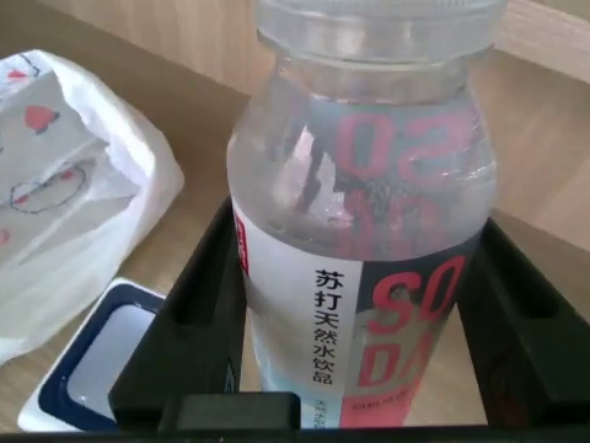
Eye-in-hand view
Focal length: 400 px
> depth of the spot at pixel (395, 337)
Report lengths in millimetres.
It's roughly 91 millimetres from the lens.
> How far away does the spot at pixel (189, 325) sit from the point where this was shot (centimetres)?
8.2 centimetres.
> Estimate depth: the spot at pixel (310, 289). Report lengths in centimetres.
8.2 centimetres or so.
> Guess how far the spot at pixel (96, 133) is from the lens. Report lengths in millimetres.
Roughly 393 millimetres.
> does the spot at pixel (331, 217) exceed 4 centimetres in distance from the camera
Yes.
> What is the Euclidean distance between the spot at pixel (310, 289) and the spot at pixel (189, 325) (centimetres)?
Around 2.5 centimetres.
